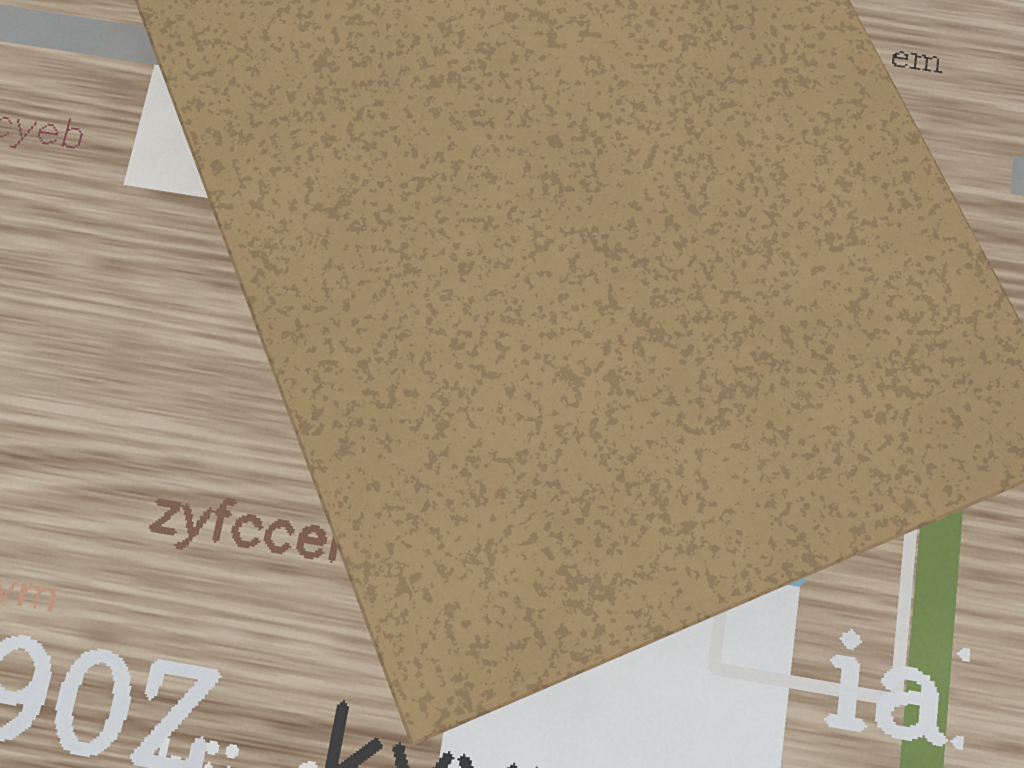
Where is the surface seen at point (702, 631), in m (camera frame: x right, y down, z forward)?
(0.042, 0.055, 0.212)

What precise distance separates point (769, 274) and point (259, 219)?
4.24 inches

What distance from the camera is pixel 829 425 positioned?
19.4cm

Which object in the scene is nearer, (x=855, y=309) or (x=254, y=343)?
(x=855, y=309)

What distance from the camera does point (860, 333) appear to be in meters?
0.20

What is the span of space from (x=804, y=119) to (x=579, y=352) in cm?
7.1

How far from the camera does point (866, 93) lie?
0.21 metres

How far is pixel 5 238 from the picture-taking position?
0.23 meters

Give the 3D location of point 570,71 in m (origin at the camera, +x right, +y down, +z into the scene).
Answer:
(0.013, -0.068, 0.209)

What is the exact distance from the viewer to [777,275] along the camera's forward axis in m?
0.20

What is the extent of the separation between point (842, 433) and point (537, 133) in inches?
3.51

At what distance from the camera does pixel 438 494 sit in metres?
0.19

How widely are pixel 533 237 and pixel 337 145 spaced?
0.05m

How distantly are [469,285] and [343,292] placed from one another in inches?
1.03

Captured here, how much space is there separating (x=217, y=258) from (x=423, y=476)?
0.08m

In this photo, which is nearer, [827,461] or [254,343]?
[827,461]

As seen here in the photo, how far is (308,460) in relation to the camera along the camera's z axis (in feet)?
0.63

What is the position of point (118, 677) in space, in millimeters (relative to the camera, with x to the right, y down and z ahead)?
(-87, 65, 212)

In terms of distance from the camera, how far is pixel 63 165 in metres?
0.23

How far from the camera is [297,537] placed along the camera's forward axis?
0.22 m
